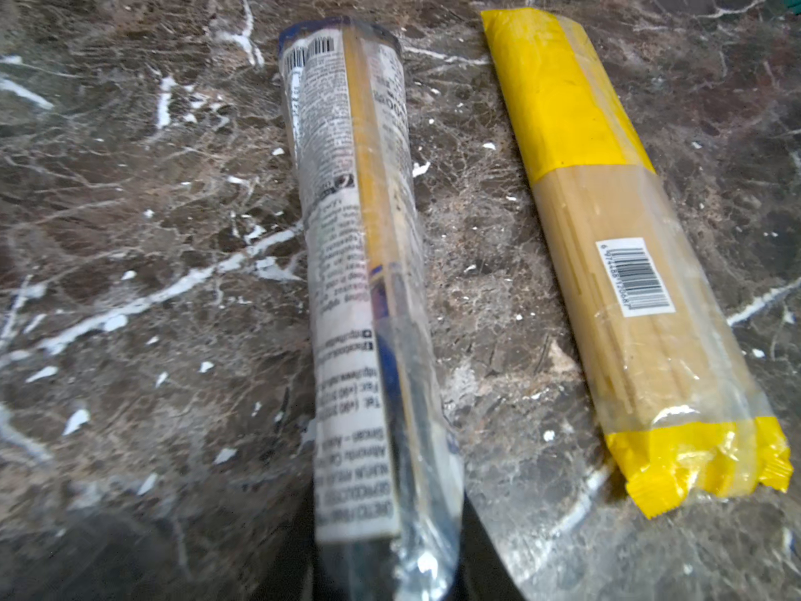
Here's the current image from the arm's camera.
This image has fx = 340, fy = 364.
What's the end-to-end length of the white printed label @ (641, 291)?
4cm
